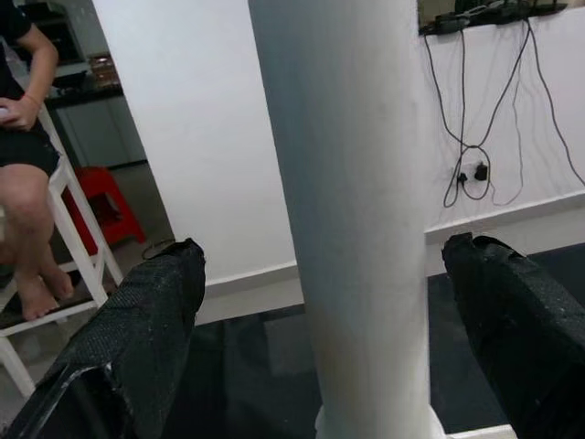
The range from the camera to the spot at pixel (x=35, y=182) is 103.6 cm.
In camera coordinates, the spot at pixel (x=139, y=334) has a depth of 6.5 cm.
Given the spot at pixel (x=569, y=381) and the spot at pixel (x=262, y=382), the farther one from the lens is the spot at pixel (x=262, y=382).
